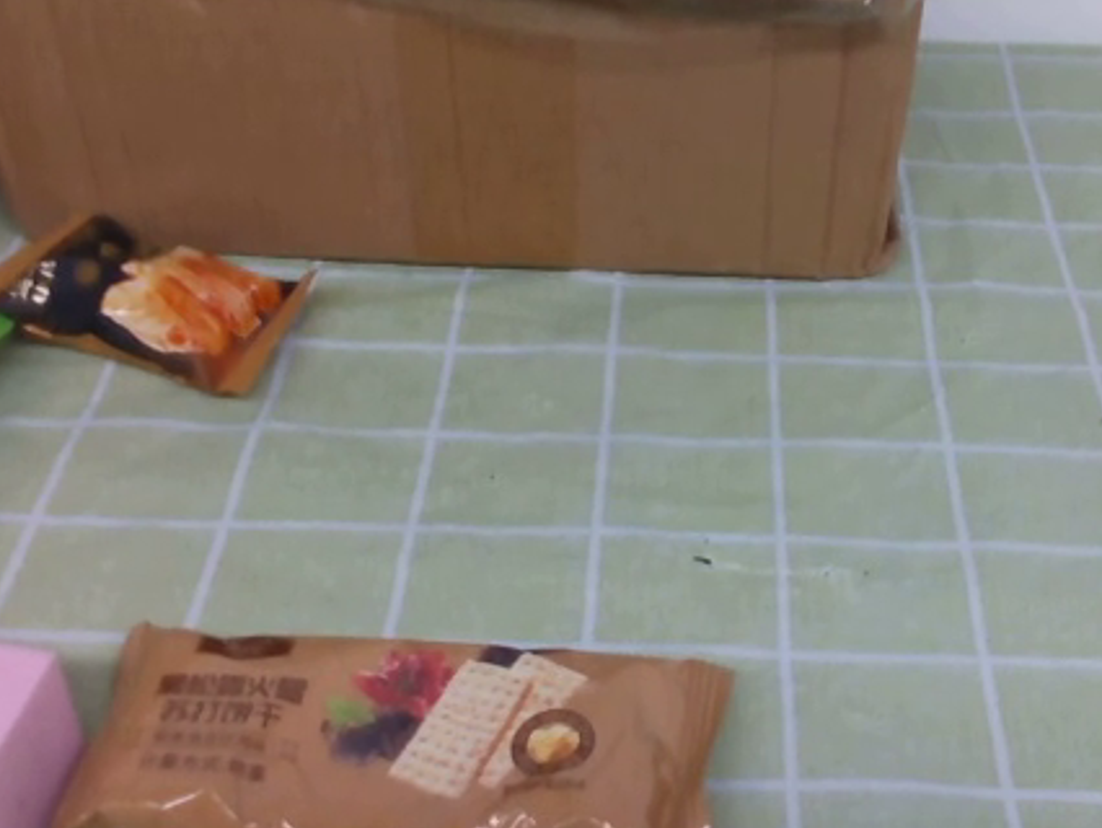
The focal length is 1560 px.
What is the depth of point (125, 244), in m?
0.47
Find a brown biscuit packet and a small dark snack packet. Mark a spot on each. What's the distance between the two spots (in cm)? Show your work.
Brown biscuit packet: at (448, 756), depth ≈ 33.2 cm
Small dark snack packet: at (190, 316), depth ≈ 44.7 cm
Offset in the image plane ≈ 13.9 cm
Depth offset = 44.7 − 33.2 = 11.5 cm
Distance = √(offset in the image plane² + depth offset²) = √(13.9² + 11.5²) = 18.0 cm
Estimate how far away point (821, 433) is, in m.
0.44
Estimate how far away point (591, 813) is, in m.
0.32
